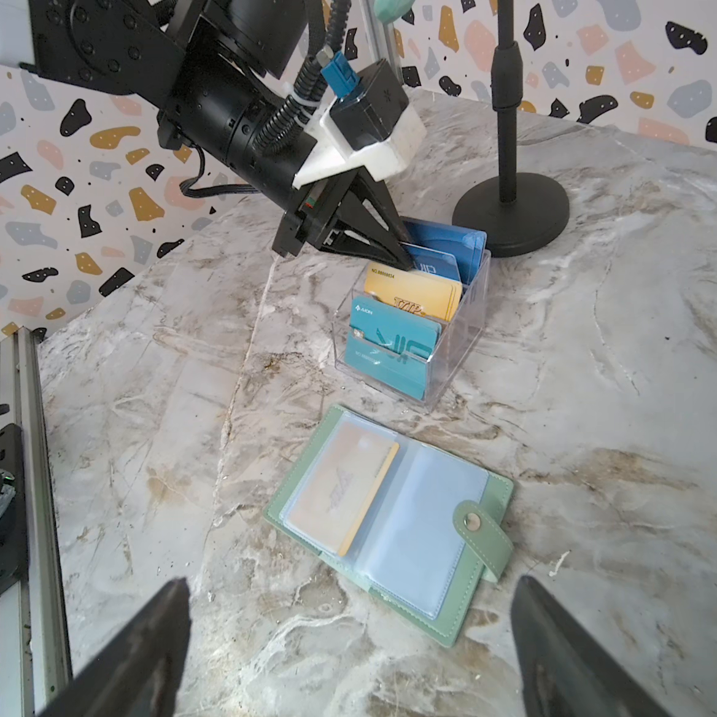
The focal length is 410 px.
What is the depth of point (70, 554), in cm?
36.2
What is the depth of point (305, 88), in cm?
22.9
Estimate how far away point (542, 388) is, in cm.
31.5
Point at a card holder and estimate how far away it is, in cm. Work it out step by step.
Position in the image: (422, 530)
Edge pixels: (306, 446), (499, 578)
Span in pixels = √((499 − 306)² + (578 − 446)²) = 234 px
Actual span ≈ 16.5 cm
Depth = focal length × actual span / span in pixels = 410 × 16.5 / 234 = 28.9 cm
